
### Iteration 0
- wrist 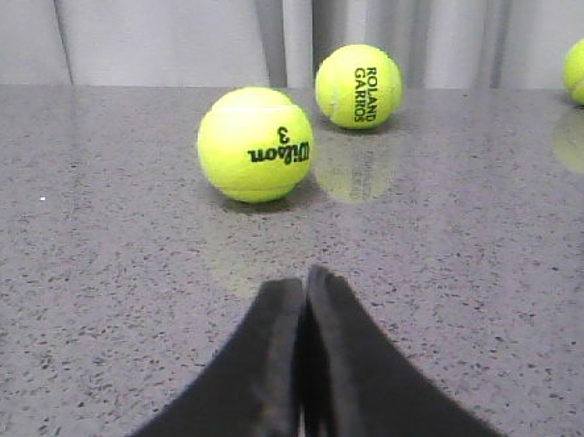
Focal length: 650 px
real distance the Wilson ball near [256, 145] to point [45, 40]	36 cm.
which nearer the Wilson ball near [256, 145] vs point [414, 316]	Point [414, 316].

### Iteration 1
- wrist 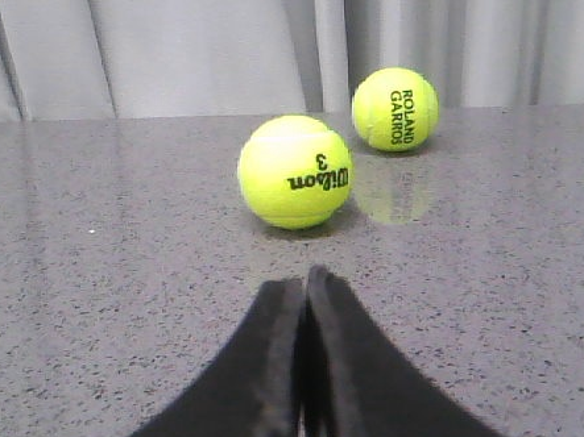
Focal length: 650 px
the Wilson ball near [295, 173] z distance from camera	35 cm.
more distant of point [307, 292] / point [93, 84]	Point [93, 84].
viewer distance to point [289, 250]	36 cm.
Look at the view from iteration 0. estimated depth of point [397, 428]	7 cm.
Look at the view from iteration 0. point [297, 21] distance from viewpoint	59 cm.
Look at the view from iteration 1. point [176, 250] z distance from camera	37 cm.
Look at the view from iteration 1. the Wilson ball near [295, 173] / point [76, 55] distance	37 cm.
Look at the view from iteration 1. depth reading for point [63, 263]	36 cm.
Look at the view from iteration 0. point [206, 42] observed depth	60 cm.
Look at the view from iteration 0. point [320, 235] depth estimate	34 cm.
